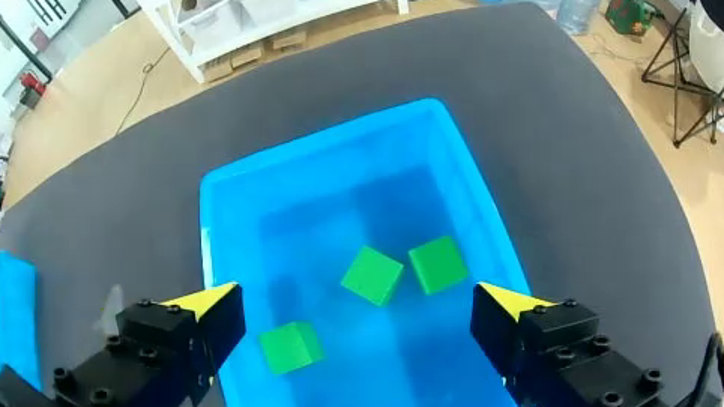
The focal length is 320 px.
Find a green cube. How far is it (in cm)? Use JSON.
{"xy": [374, 274], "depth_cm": 19.0}
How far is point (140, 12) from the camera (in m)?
2.20
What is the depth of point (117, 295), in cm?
24.5
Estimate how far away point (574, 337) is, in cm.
6.4
